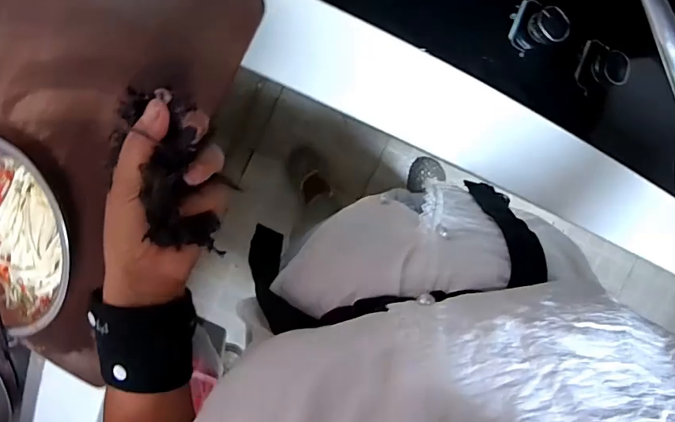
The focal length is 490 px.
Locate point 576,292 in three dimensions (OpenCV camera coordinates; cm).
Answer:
(12.5, 4.7, 23.3)

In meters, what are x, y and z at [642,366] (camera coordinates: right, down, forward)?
(0.141, 0.079, 0.188)

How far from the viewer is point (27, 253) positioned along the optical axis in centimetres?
41.4

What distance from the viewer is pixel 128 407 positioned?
279 mm

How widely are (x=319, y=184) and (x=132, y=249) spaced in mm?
986

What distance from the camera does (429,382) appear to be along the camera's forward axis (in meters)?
0.198

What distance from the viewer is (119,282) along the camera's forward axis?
10.49 inches

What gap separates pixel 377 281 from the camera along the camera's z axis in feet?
1.028

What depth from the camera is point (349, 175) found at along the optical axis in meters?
1.252

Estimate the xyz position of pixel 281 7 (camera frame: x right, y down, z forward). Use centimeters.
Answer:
(-5.8, -20.5, 45.9)

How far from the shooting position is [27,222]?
16.60 inches

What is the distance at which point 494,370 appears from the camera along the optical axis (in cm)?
19.7

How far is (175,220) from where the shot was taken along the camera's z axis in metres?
0.264
